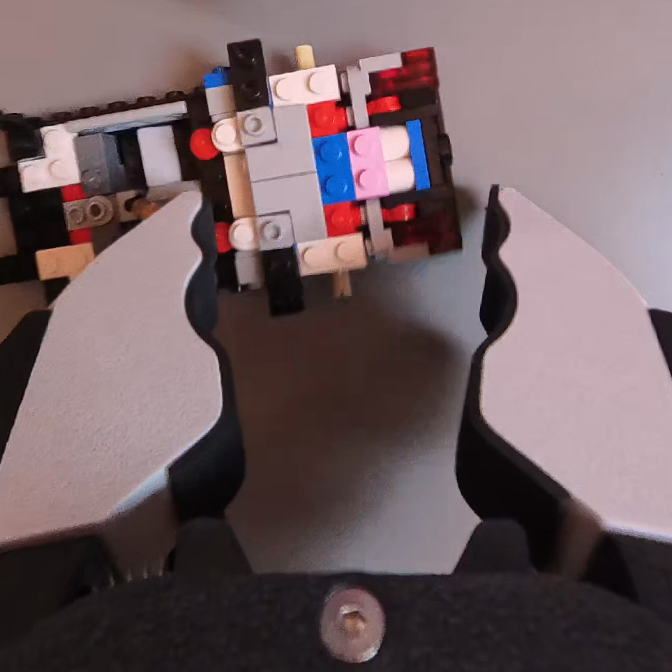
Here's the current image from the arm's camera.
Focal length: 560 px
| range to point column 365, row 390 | 16.3 cm. |
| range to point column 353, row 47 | 13.9 cm. |
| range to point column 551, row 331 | 8.7 cm. |
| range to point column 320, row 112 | 12.7 cm. |
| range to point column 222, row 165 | 13.7 cm. |
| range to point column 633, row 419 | 7.5 cm. |
